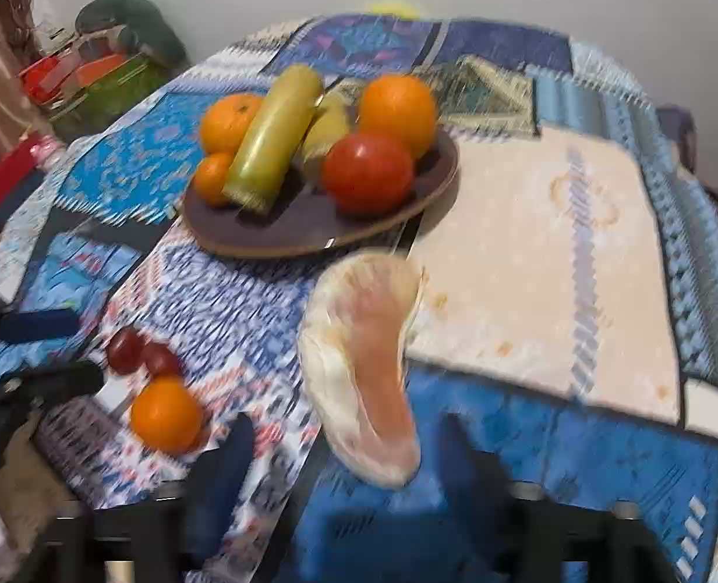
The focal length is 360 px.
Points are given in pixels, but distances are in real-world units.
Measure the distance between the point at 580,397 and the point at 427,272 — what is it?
98 millimetres

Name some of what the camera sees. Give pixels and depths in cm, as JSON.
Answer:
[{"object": "plate", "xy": [297, 227], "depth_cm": 21.0}]

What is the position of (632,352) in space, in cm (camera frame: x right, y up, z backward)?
(14.0, -2.6, -14.3)

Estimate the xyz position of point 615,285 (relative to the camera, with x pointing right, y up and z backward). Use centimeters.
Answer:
(14.5, 0.8, -16.7)

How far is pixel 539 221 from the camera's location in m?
0.199

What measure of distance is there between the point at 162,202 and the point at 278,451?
219mm

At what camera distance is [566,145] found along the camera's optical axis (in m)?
0.249

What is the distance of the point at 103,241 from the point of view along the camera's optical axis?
0.248 meters

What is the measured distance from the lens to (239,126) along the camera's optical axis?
8.88 inches

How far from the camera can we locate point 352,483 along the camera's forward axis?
125mm

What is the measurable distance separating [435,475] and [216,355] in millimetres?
116

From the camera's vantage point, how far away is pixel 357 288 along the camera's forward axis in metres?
0.158

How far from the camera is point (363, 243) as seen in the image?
19.8cm

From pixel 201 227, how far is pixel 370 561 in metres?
0.205

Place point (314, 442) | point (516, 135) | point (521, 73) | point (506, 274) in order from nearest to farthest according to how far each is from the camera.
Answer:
point (314, 442)
point (506, 274)
point (516, 135)
point (521, 73)

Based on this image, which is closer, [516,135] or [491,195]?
[491,195]

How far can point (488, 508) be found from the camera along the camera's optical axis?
0.221ft

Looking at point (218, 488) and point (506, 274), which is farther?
point (506, 274)
